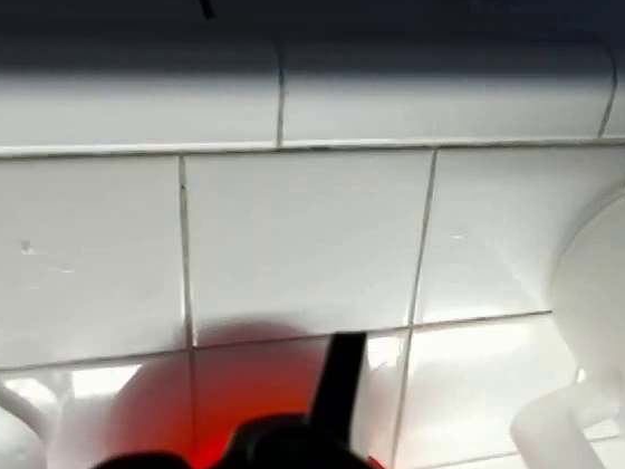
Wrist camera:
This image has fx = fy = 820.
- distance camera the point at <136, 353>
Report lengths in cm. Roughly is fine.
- 40 centimeters
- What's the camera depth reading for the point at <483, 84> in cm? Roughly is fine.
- 36 centimeters
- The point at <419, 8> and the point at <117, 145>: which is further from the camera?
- The point at <419, 8>
